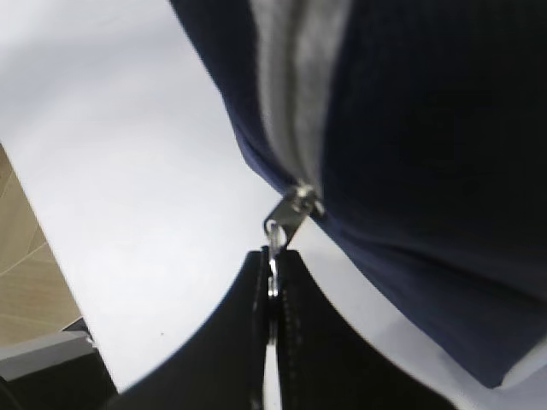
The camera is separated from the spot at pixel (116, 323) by 20.4 cm.
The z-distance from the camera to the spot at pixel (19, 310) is 103.3 cm.
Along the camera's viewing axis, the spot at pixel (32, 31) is 28.7 cm out.
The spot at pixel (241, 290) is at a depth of 9.2 cm.
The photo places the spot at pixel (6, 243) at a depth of 111.1 cm.
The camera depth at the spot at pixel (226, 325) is 7.9 cm.
